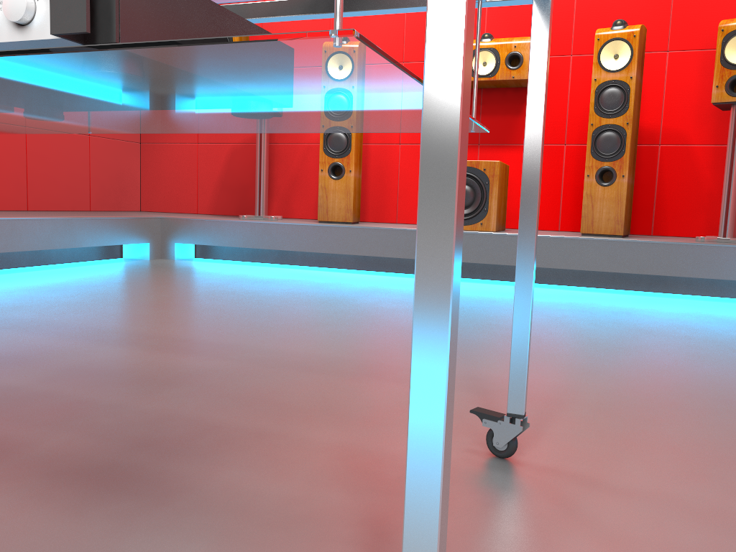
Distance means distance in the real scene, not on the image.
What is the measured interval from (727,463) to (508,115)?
3.09 m

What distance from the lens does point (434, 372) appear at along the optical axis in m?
0.40

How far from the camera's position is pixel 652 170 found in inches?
139

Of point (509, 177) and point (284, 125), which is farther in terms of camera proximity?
point (509, 177)

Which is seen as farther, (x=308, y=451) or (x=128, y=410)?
(x=128, y=410)

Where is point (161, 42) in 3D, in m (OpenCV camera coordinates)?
(-0.15, -0.17, 0.46)

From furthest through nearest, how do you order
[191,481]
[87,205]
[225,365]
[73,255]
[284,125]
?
[87,205], [73,255], [225,365], [284,125], [191,481]

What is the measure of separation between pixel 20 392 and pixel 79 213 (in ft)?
9.14

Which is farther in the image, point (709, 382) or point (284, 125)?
point (709, 382)

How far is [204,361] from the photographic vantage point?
57.0 inches

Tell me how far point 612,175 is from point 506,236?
618 millimetres

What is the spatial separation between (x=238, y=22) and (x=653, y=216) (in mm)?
3337

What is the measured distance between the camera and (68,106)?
793 mm

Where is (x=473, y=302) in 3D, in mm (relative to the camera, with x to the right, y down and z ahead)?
(411, 105, 2487)

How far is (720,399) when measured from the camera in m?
1.30

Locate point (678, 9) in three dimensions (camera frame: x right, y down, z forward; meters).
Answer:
(1.67, -1.43, 3.42)

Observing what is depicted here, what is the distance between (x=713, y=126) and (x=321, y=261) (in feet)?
7.36

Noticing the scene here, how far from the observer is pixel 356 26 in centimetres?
404

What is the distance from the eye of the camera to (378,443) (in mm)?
988

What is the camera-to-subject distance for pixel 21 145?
374 centimetres

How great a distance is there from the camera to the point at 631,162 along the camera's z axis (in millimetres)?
3138

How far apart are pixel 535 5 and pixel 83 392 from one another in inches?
39.7

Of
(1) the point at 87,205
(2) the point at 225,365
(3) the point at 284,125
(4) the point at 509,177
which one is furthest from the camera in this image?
(1) the point at 87,205
